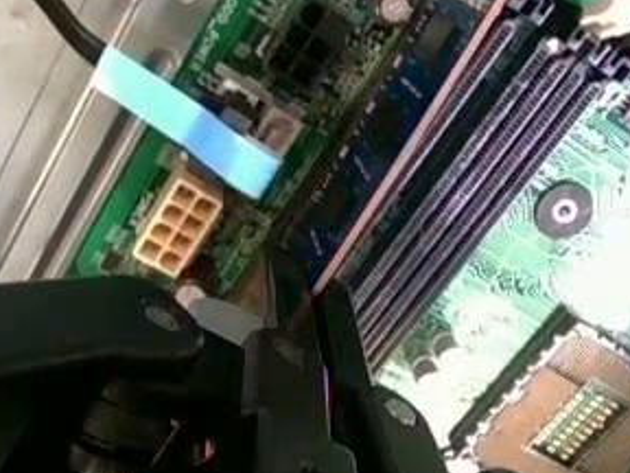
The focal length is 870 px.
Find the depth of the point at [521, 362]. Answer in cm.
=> 19.6 centimeters.
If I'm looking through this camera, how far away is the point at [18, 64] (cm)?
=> 17.4 centimeters.
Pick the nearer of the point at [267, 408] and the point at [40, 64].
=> The point at [267, 408].
